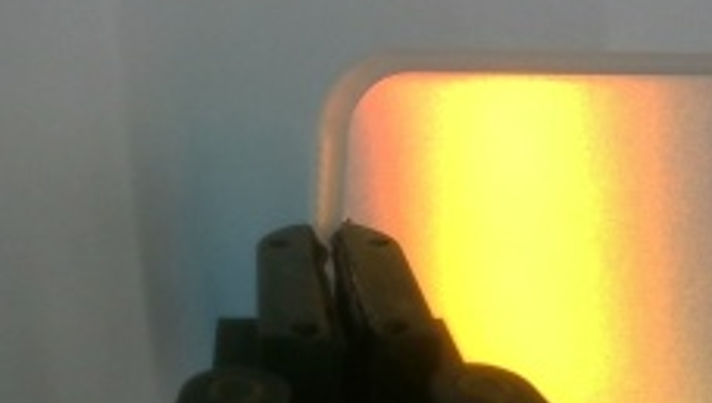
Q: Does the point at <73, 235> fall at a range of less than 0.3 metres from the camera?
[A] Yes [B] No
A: A
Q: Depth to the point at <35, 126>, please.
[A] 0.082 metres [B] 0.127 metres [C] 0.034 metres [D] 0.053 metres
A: B
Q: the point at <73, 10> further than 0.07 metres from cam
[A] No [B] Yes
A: B
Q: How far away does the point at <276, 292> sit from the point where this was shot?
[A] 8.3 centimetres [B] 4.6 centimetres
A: A
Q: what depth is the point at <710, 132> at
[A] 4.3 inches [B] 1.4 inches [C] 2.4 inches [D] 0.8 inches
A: A
